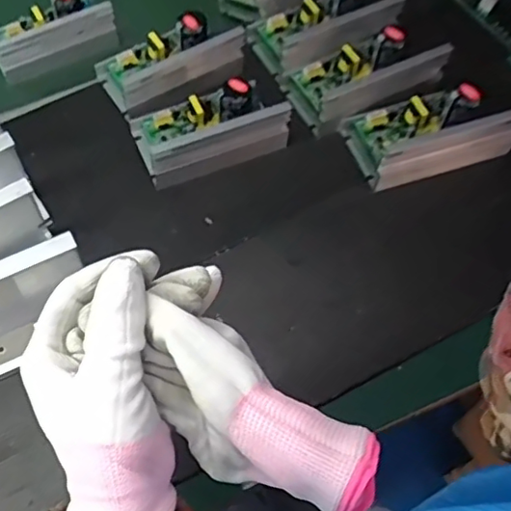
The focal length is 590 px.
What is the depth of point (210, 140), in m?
0.510
